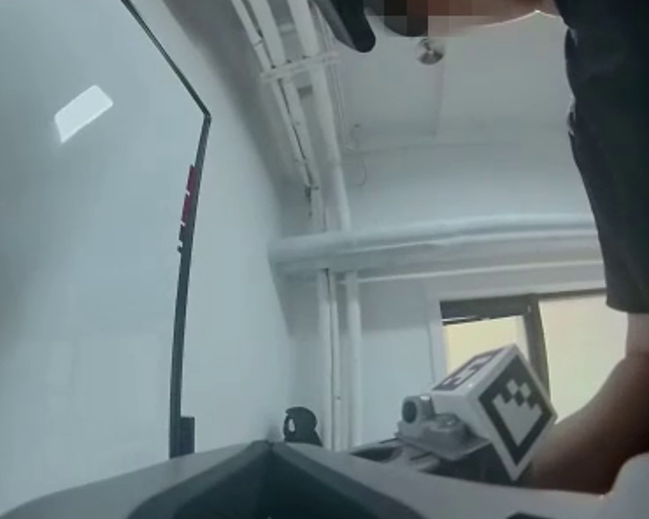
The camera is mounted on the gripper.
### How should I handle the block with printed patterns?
Hold it by its edges so the black and white patterns don't get scratched or smudged.

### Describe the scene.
This is a low, upward-looking view of a room with white walls, a glossy white board on the left and white pipes running up and across. A block with black and white patterns sits near the bottom, and part of a person in dark clothing is on the right. A window or opening with a dark frame shows pale yellow light behind.

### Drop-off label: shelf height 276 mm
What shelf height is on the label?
276 mm

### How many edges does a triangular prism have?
Nine edges

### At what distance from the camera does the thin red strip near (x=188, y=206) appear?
39.4 cm.

